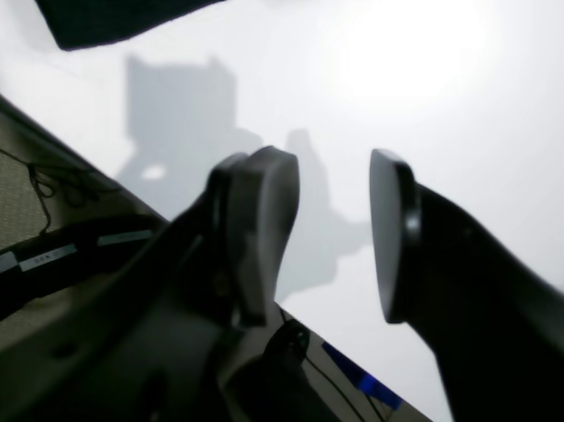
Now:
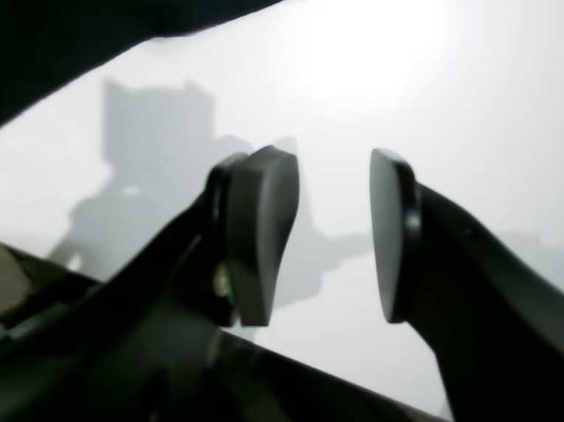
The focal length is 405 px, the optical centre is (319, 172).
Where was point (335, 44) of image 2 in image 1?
[423, 40]
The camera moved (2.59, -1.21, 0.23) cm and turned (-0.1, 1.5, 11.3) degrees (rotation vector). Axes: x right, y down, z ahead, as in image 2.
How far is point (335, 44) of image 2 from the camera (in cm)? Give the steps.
Same point in image 1: (423, 40)
Lens distortion: small
With the camera's turn undone = (423, 40) rotated by (0.1, -1.5, -11.3) degrees = (384, 23)
Disparity in x = 384 - 335 = 49 px
Pixels from centre = 384 - 319 = 65 px
Depth = (focal length × move right - pixels from centre × move ahead) / disparity = (405 × 2.59 - 65 × 0.23) / 49 = (1048.95 - 14.95) / 49 = 1034 / 49 = 21.1 cm
